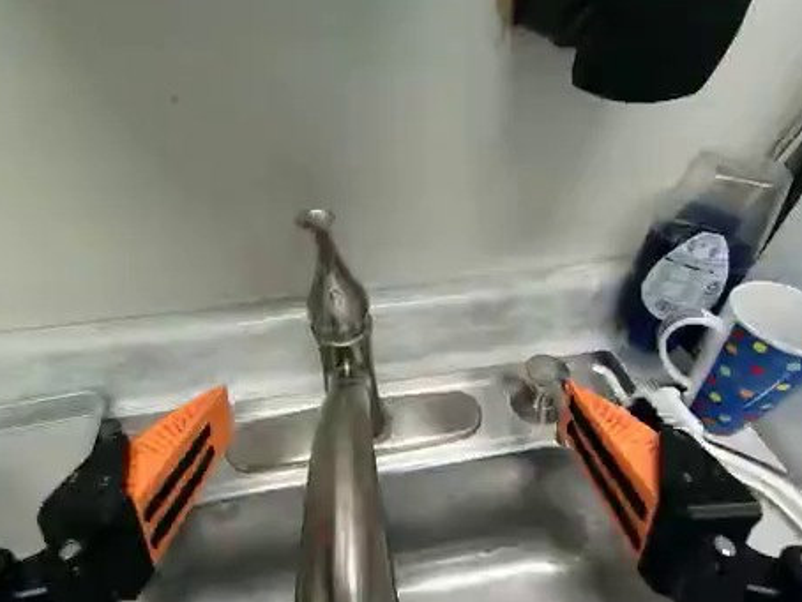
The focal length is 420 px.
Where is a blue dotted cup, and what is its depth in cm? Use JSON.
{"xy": [774, 334], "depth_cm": 34.7}
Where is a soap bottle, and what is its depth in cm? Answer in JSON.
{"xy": [712, 226], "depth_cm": 36.7}
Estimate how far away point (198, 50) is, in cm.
28.0
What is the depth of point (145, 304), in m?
0.415
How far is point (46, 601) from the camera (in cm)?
10.0
